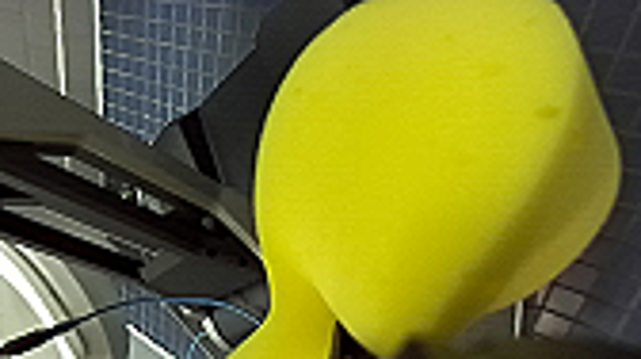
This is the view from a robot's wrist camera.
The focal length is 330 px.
farther from camera (point (581, 330) vs point (85, 40)) ... point (85, 40)
point (230, 131) depth (centimetres) ... 53.2
camera range to point (227, 208) (centimetres) ... 30.8
closest between point (238, 208) and point (597, 70) ... point (238, 208)
camera depth of point (631, 124) (centimetres) ... 47.0
distance from point (597, 70) to point (230, 131) (centimetres) ... 54.5
point (227, 208) → point (238, 208) length (centimetres) ... 1.2
